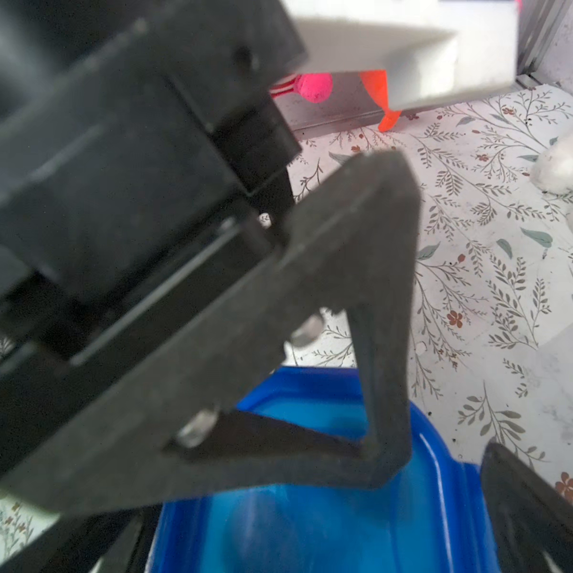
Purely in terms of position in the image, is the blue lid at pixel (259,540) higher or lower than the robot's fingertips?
lower

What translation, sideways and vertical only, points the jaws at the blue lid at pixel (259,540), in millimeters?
20 mm left; 20 mm down

